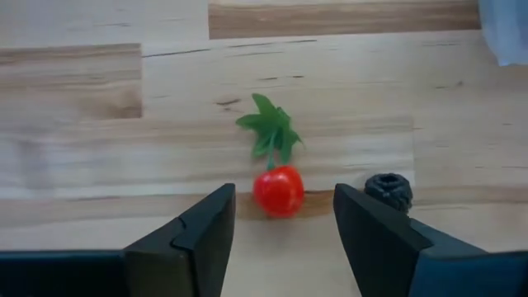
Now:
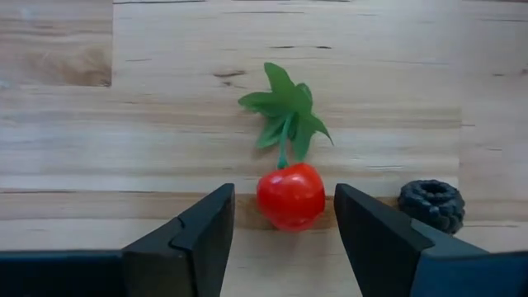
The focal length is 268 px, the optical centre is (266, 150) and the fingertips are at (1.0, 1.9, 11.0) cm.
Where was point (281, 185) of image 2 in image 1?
[270, 184]
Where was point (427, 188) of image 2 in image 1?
[384, 179]
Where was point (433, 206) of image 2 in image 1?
[386, 192]
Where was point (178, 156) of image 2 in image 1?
[193, 166]
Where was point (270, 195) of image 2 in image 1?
[262, 191]
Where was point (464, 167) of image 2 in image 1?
[417, 161]
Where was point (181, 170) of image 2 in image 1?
[195, 176]
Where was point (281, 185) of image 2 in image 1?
[270, 183]
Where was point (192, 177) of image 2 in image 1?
[204, 182]
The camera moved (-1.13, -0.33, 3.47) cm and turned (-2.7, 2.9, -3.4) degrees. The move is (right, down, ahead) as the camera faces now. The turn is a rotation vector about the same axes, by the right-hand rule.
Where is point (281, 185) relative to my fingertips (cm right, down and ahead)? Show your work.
In image 1: (270, 184)
Lens distortion: small
Without the rotation = (270, 184) rotated by (2.7, -2.9, 3.4) degrees = (255, 171)
Disparity in x = 255 - 281 = -26 px
Pixels from centre = 255 - 266 = -11 px
Depth = (focal length * move right - pixels from centre * move ahead) / disparity = (268 * (-1.13) - (-11) * 3.47) / (-26) = (-302.84 - (-38.17)) / (-26) = -264.67 / (-26) = 10.2 cm
Right of the camera = (x - centre x) * depth / focal length = (281 - 266) * 10.2 / 268 = 0.6 cm
Down from the camera = (y - centre y) * depth / focal length = (185 - 150) * 10.2 / 268 = 1.3 cm
From the fingertips = (right, down, depth) - fingertips = (0.6, 1.3, 10.2) - (1.0, 1.9, 11.0) = (-0.4, -0.6, -0.8) cm
Would closing now pinch that exact spot? yes
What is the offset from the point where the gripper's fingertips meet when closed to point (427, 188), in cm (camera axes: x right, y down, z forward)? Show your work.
In image 1: (384, 179)
Lens distortion: small
Without the rotation = (384, 179) rotated by (2.7, -2.9, 3.4) degrees = (366, 172)
Disparity in x = 366 - 427 = -61 px
Pixels from centre = 366 - 266 = 100 px
Depth = (focal length * move right - pixels from centre * move ahead) / disparity = (268 * (-1.13) - 100 * 3.47) / (-61) = (-302.84 - 347) / (-61) = -649.84 / (-61) = 10.7 cm
Right of the camera = (x - centre x) * depth / focal length = (427 - 266) * 10.7 / 268 = 6.4 cm
Down from the camera = (y - centre y) * depth / focal length = (188 - 150) * 10.7 / 268 = 1.5 cm
From the fingertips = (right, down, depth) - fingertips = (6.4, 1.5, 10.7) - (1.0, 1.9, 11.0) = (5.4, -0.4, -0.3) cm
Would closing now pinch that exact spot? no
